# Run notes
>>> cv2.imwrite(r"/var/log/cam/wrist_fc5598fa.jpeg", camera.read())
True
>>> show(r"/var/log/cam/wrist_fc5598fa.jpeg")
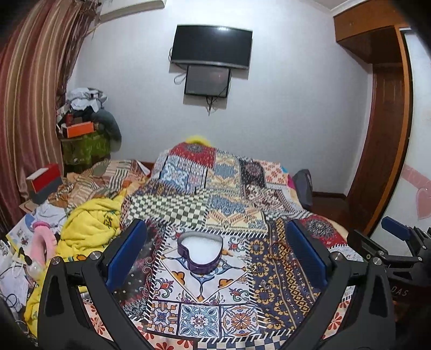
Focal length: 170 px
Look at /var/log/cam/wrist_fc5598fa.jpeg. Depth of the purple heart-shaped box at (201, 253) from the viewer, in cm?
approx. 31.9 centimeters

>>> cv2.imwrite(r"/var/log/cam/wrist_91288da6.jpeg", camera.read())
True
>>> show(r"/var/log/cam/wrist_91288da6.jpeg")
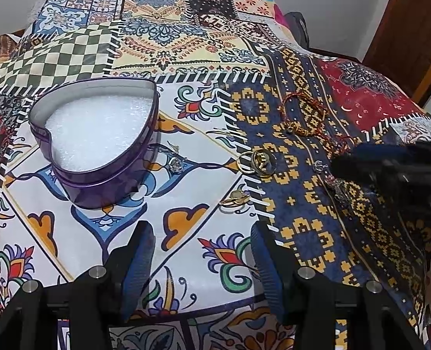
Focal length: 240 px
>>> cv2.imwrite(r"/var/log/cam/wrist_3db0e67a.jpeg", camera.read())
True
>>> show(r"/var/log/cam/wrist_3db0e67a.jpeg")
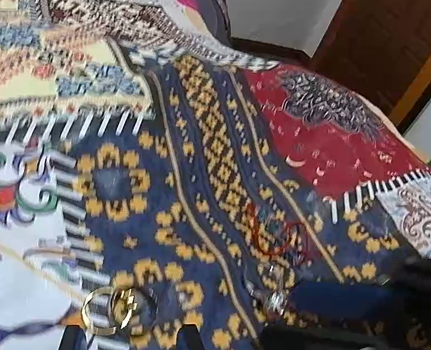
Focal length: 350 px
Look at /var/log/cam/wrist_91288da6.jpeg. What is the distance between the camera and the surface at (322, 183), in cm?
approx. 18.7 centimeters

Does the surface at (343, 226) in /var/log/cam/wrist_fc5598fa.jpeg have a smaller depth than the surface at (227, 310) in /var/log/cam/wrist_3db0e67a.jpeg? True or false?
false

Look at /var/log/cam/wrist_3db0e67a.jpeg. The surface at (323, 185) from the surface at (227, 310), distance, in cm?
approx. 11.7 centimeters

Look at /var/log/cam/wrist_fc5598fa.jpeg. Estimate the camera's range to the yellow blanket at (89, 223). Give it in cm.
approx. 39.2 centimeters

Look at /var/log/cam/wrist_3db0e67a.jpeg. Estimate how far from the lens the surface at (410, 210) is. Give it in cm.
approx. 20.7 centimeters

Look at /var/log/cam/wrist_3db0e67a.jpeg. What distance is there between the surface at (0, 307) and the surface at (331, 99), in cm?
approx. 28.8 centimeters

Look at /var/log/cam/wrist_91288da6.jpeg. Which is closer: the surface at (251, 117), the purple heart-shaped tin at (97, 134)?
the purple heart-shaped tin at (97, 134)

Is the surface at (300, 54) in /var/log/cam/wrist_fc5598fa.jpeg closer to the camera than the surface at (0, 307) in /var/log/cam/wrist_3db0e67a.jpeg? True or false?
false

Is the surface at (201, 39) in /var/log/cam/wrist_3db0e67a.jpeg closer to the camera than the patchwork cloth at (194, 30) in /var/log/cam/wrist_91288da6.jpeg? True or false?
false

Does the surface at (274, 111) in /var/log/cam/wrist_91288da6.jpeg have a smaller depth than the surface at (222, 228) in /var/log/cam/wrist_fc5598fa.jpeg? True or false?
true

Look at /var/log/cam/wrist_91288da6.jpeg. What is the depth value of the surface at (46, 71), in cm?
approx. 18.7 centimeters

